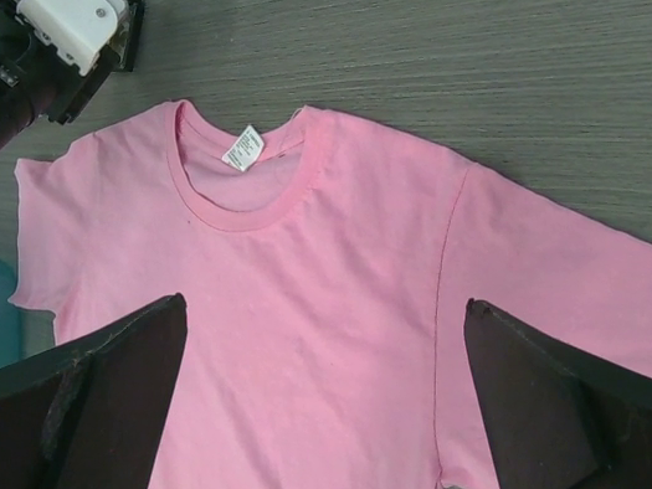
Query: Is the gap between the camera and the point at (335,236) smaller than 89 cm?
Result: Yep.
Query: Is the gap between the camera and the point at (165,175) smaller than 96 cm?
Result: Yep.
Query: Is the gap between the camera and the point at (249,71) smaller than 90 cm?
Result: Yep.
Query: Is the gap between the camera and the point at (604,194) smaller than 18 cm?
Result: Nope.
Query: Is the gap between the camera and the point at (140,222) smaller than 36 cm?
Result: Nope.
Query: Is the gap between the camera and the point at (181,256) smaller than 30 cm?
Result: Nope.
